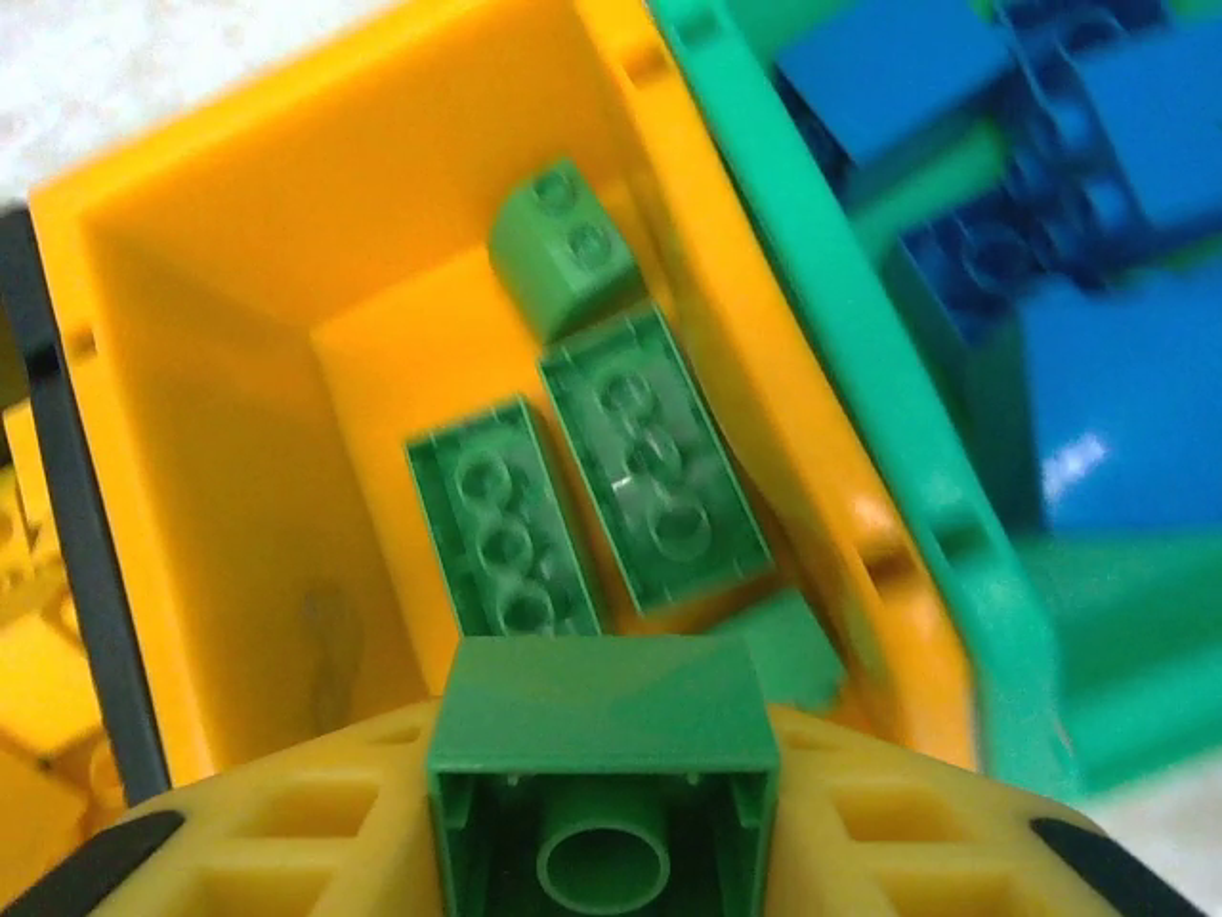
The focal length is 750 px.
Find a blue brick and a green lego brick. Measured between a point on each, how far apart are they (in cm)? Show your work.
Blue brick: pixel (1093, 390), depth ≈ 12.0 cm
Green lego brick: pixel (676, 516), depth ≈ 16.6 cm
Gap across the image ≈ 6.7 cm
Depth gap = 16.6 - 12.0 = 4.6 cm
Total distance = √(gap across the image² + depth gap²) = √(6.7² + 4.6²) = 8.1 cm
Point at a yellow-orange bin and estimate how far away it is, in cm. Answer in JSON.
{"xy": [281, 304], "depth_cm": 19.2}
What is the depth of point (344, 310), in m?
0.210
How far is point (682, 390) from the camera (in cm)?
17.2
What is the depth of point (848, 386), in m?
0.108
